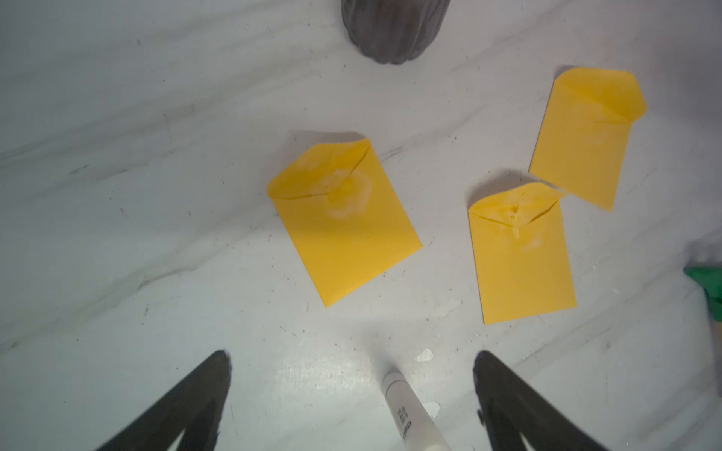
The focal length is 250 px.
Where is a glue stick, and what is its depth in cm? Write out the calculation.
Pixel: (410, 413)
Endpoints: (396, 426), (424, 408)
Size in the image = √((424 - 396)² + (426 - 408)²) = 33 px
Actual size ≈ 2.4 cm
Distance = focal length · actual size / size in the image = 250 · 2.4 / 33 = 18.2 cm
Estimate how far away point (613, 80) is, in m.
0.273
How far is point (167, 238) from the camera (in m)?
0.225
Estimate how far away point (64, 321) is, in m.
0.209
